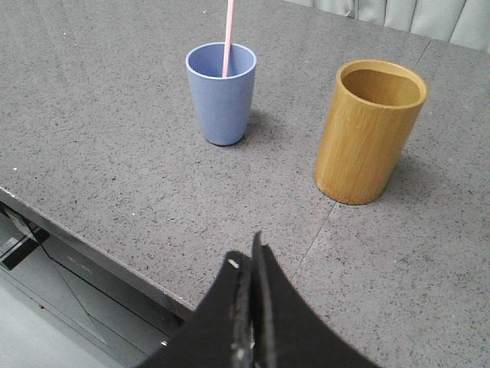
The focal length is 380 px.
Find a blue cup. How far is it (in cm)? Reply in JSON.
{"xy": [222, 99], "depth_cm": 41.2}
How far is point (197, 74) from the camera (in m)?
0.396
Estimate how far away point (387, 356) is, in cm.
30.8
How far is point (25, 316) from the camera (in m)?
1.187
